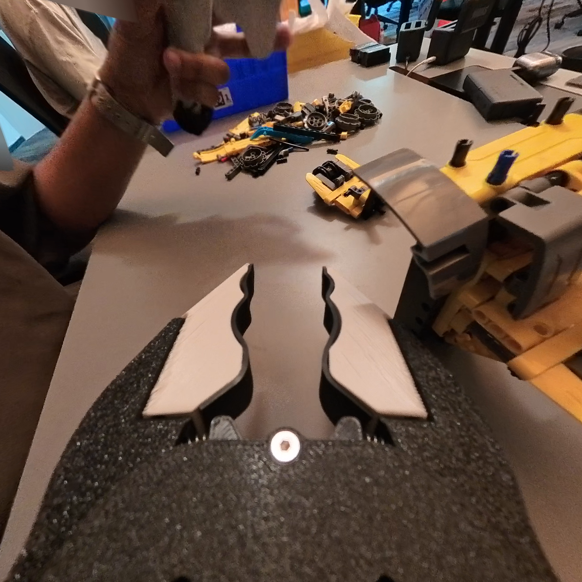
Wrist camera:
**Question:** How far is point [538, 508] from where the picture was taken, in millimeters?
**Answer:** Approx. 121 mm.

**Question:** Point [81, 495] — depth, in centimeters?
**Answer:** Approx. 4.8 cm.

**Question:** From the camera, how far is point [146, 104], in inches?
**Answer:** Approx. 9.4 in.

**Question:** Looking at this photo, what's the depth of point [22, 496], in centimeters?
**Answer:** Approx. 15.8 cm.

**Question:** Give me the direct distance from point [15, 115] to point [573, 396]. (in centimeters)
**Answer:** Approx. 512.9 cm.

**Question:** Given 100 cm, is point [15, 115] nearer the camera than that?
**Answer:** Nope.

